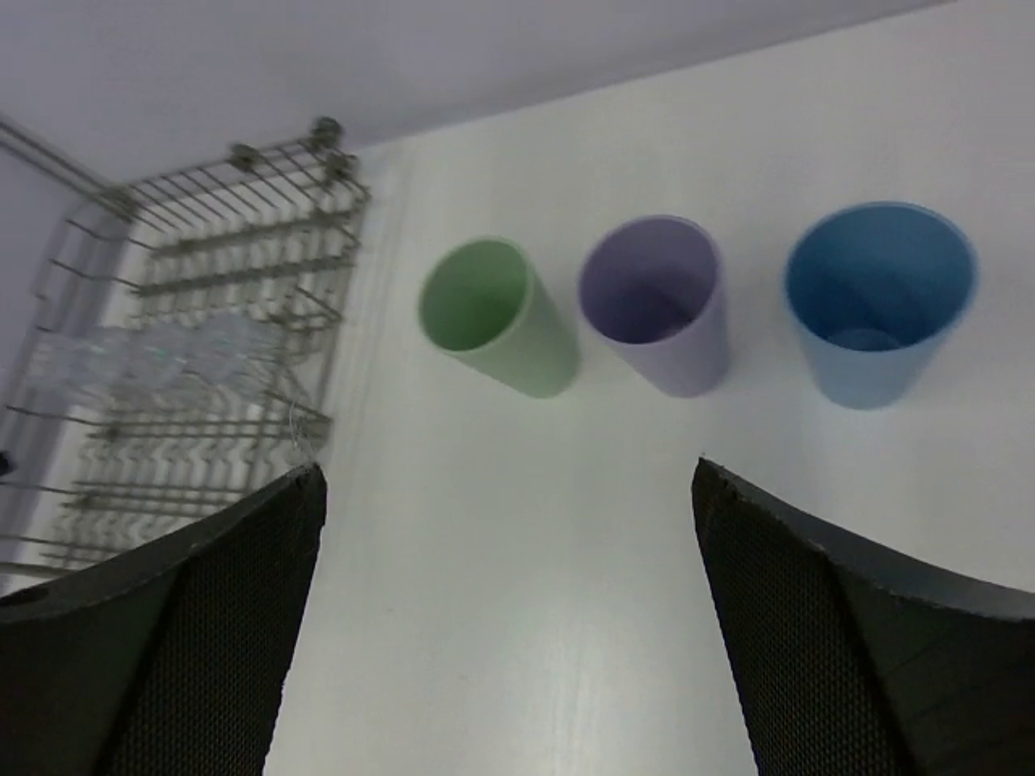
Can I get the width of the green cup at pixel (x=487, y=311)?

About 8.3 cm across.

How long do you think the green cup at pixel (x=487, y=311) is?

Approximately 12.7 cm.

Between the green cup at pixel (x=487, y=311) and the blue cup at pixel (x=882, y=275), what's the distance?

Just about 26.4 cm.

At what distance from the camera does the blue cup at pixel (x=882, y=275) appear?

I'd say 36.0 cm.

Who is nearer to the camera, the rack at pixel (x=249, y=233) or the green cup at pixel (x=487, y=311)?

The green cup, it seems.

